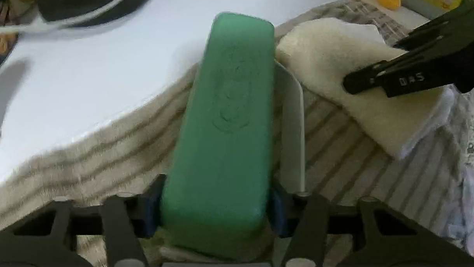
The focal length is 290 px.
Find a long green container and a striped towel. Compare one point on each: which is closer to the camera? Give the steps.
Long green container: pixel (229, 124), depth ≈ 14.1 cm
Striped towel: pixel (93, 159), depth ≈ 20.9 cm
Compare the depths: 14.1 < 20.9
Closer: long green container
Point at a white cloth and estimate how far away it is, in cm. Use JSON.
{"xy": [346, 69], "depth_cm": 23.8}
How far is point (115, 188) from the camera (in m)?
0.196
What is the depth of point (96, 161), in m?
0.208
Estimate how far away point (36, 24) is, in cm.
31.9
